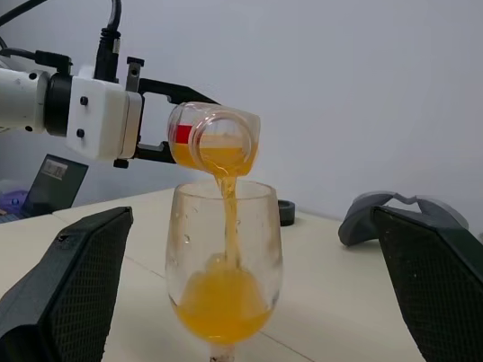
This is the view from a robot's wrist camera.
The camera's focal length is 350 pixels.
The bottle near x=213, y=138 has a width of 4.0 cm.
At full length, the bottle near x=213, y=138 measures close to 5.8 cm.
The image puts the bottle near x=213, y=138 at a depth of 20.7 cm.
